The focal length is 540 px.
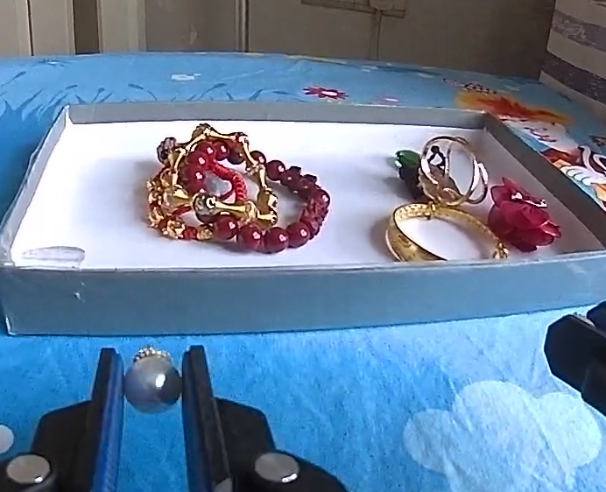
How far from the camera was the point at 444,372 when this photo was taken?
0.20 metres

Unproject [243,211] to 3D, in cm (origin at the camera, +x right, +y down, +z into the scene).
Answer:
(-2.6, -1.5, 23.8)

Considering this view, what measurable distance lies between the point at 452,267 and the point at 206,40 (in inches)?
30.66

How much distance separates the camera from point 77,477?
0.231 ft

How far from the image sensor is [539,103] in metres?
0.56

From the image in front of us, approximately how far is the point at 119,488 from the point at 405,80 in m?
0.49

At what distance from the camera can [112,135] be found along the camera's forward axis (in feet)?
1.00

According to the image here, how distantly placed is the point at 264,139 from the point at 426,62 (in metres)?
0.66

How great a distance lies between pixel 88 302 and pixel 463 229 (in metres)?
0.20

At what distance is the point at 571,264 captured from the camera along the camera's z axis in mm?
223

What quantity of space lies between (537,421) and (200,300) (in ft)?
0.45

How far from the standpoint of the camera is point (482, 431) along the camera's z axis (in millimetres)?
178

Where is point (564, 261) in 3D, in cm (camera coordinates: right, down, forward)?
(11.7, 0.7, 22.0)

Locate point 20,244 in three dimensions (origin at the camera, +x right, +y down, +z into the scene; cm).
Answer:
(-11.2, 0.0, 19.4)

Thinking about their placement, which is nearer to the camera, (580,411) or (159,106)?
(580,411)

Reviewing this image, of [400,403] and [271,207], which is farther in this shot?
[271,207]

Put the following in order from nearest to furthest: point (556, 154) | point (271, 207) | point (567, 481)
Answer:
point (567, 481) < point (271, 207) < point (556, 154)

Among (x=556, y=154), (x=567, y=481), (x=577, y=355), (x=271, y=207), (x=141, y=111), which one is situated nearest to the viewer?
(x=577, y=355)

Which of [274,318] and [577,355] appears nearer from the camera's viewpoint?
[577,355]

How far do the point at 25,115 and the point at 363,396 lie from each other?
1.073 feet

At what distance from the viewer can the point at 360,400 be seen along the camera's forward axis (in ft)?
0.60

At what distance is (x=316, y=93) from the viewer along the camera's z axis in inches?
18.00

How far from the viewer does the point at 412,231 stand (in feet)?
0.91
